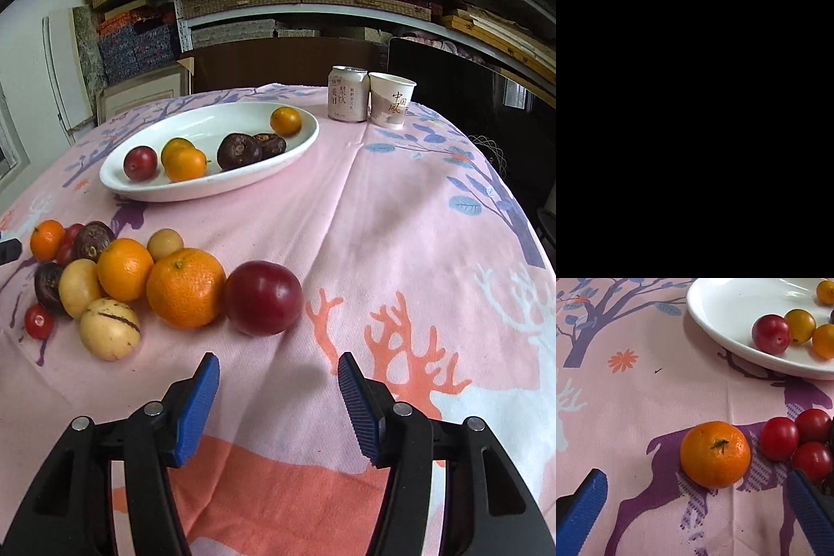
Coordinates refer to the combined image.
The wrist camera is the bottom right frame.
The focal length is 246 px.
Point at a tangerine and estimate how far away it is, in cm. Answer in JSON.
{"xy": [714, 454], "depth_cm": 14.1}
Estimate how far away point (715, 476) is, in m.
0.14
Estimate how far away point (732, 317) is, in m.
0.28
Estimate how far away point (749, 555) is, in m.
0.13
